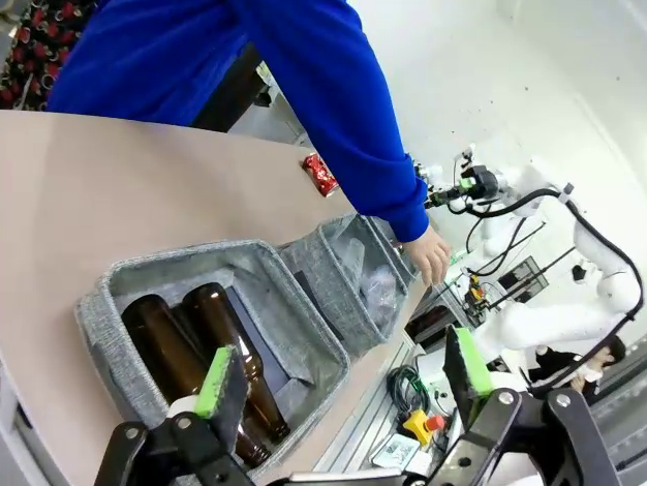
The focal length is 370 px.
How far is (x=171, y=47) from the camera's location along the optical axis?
0.511 m

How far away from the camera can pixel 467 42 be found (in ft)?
9.555

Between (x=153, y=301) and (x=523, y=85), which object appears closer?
(x=153, y=301)

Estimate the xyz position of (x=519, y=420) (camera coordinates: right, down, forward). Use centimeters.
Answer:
(5.4, 4.9, 8.6)

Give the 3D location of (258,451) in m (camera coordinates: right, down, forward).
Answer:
(-0.066, 0.210, 0.335)

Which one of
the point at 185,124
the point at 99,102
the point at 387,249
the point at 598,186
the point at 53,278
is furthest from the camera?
the point at 598,186

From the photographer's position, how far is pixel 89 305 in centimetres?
28.7

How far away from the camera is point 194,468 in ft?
0.258

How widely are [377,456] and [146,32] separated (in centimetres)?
90.1

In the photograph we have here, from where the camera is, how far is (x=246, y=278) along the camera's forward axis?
525mm

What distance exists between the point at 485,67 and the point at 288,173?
9.450 ft

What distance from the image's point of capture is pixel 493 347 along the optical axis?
3.169 feet

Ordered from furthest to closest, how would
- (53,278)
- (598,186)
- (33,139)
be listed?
(598,186)
(33,139)
(53,278)

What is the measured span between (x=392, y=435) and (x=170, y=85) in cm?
87.9

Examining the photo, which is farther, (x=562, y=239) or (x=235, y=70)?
(x=562, y=239)

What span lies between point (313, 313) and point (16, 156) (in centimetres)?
44.4

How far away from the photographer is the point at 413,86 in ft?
10.390

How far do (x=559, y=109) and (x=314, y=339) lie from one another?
11.035ft

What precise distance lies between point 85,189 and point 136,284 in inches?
6.07

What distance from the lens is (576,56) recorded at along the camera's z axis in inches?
88.26

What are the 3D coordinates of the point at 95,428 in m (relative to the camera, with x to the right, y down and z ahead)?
(-0.202, 0.163, 0.260)

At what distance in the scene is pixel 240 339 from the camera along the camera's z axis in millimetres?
406

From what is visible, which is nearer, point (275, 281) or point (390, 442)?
point (275, 281)
